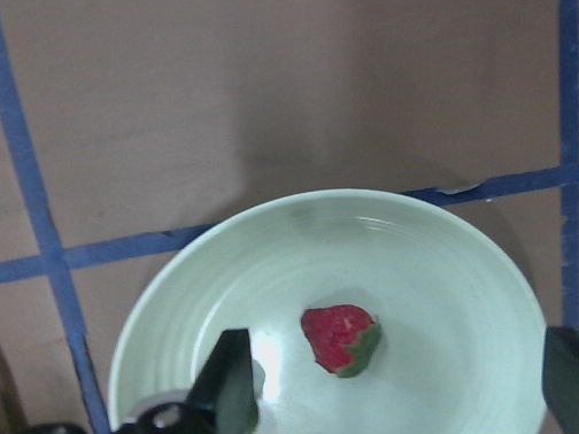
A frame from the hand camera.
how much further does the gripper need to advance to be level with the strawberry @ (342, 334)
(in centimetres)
6.5 cm.
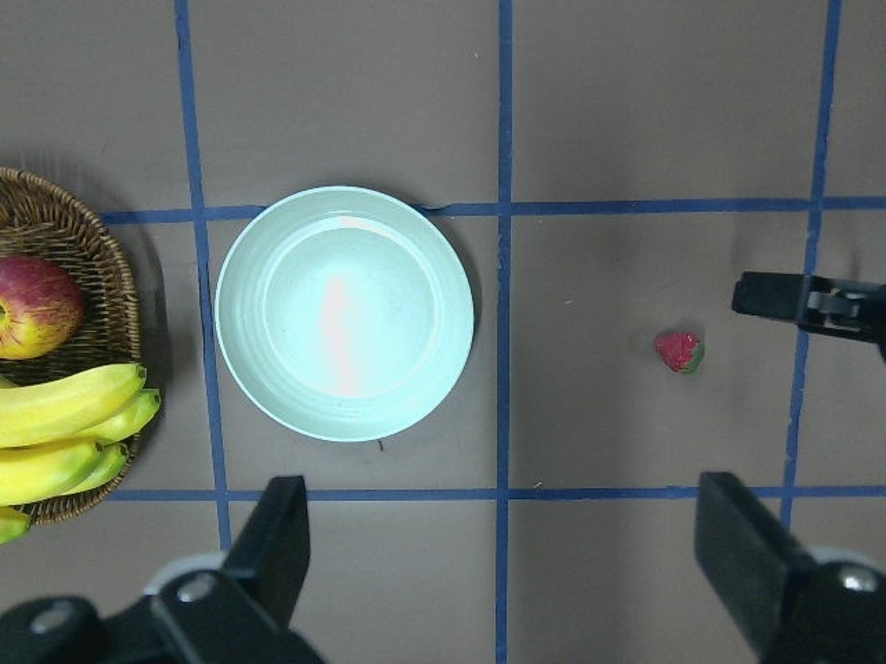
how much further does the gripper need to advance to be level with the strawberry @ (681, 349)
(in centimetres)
33.3 cm.
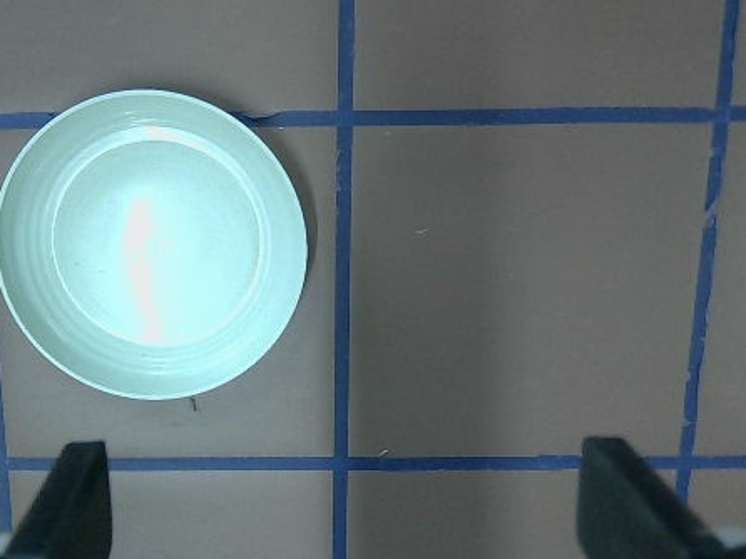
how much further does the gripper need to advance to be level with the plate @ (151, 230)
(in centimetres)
35.2 cm.
